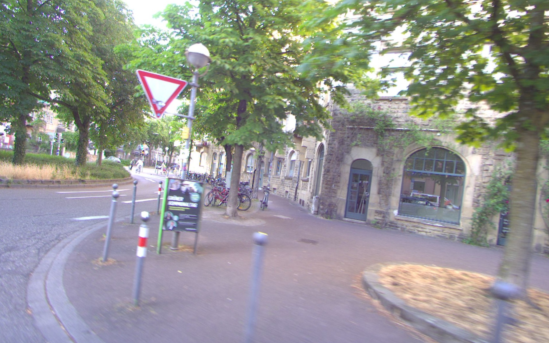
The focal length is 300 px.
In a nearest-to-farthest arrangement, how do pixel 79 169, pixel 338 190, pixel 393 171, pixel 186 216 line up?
pixel 186 216 < pixel 393 171 < pixel 338 190 < pixel 79 169

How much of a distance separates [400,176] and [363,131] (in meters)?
2.38

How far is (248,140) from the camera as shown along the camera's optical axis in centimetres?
745

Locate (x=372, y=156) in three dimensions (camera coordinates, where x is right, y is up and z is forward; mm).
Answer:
(4236, 621, 12982)

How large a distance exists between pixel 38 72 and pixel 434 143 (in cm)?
1579

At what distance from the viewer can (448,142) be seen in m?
11.7

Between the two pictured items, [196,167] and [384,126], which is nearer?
[384,126]

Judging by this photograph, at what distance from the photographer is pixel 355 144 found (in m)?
12.6

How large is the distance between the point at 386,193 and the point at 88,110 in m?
15.1

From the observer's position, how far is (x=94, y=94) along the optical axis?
48.6 ft

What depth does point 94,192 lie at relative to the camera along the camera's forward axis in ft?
41.1

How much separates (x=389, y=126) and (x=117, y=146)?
66.9ft

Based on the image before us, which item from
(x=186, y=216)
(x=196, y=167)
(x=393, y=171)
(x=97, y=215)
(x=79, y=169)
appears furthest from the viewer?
(x=196, y=167)

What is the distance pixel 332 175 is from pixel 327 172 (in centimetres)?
36

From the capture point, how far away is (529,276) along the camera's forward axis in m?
4.07

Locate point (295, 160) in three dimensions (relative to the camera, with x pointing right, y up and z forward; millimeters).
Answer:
(1650, 801, 23710)

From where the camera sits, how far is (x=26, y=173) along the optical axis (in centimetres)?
1185

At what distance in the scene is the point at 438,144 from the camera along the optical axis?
1186cm

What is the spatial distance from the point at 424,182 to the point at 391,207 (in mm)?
5379

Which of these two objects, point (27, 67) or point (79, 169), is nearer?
point (27, 67)

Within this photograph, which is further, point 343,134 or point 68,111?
point 68,111

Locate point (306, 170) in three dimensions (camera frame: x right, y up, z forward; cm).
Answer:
(214, 7, 1997)

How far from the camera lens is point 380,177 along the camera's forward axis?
12747mm
